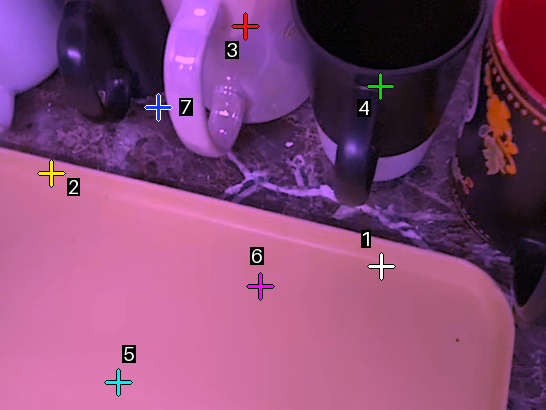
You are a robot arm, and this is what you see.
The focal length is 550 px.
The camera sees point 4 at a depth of 0.23 m.
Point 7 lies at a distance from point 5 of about 0.17 m.
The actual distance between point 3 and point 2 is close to 0.15 m.
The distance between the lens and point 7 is 0.37 m.
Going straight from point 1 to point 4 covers 0.10 m.
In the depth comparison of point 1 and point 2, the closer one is point 1.
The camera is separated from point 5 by 0.28 m.
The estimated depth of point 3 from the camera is 0.27 m.
